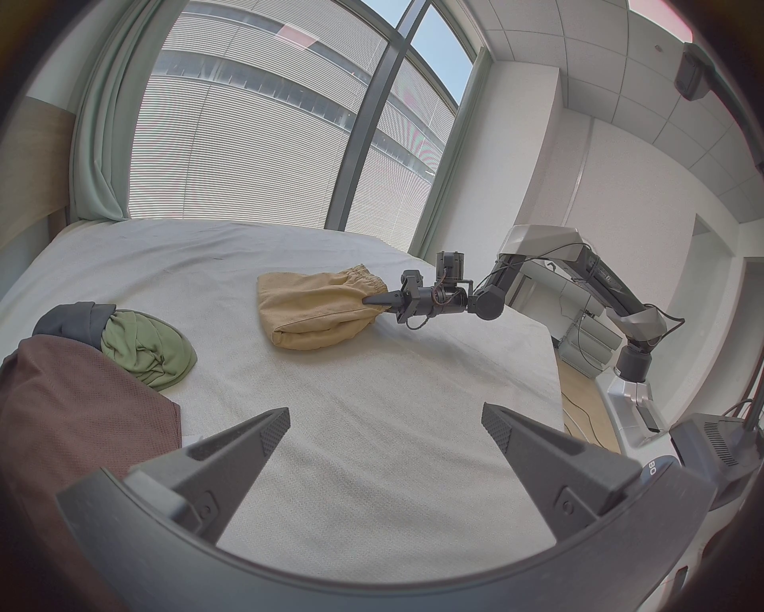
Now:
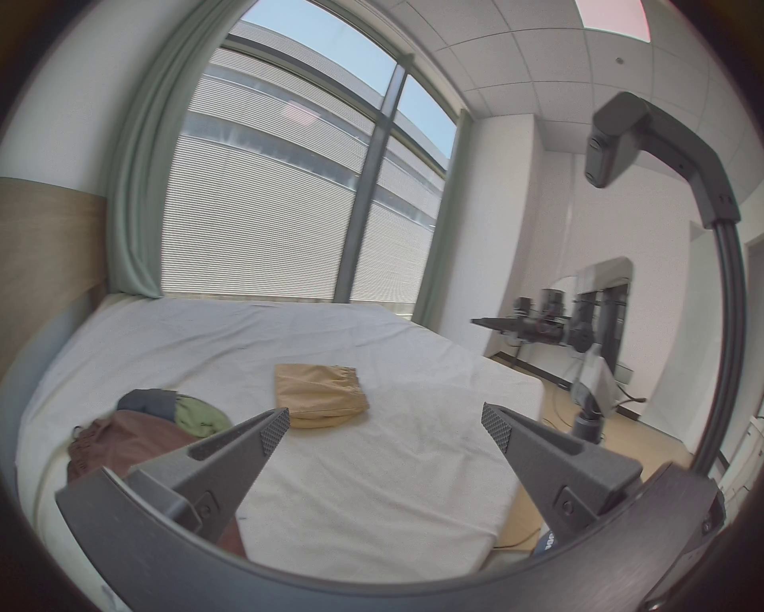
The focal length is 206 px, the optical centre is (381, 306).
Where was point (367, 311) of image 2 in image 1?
[365, 240]
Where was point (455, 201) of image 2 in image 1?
[465, 140]
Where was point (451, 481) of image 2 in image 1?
hidden
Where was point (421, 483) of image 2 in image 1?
[479, 427]
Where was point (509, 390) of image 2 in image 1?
[523, 332]
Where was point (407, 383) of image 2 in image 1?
hidden
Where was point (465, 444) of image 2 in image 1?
[506, 380]
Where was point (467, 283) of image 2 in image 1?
[468, 227]
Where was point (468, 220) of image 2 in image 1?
[477, 161]
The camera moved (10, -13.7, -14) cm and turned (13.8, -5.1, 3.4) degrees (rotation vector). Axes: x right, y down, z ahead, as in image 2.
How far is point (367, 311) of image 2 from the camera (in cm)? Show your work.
In image 1: (365, 240)
Lens distortion: small
Corrected for the turn = (365, 240) rotated by (-13.8, 5.1, -3.4) degrees = (381, 292)
Parallax in y = 292 - 311 = -19 px
Pixels from centre = 292 - 306 = -14 px
Depth = (focal length * move down - pixels from centre * move ahead) / parallax = (206 * (-13.7) - (-14) * (-14)) / (-19) = (-2822.2 - 196) / (-19) = -3018.2 / (-19) = 158.9 cm
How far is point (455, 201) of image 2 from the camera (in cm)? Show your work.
In image 1: (465, 140)
Lens distortion: too large to triangulate
Estimated depth: about 210.9 cm
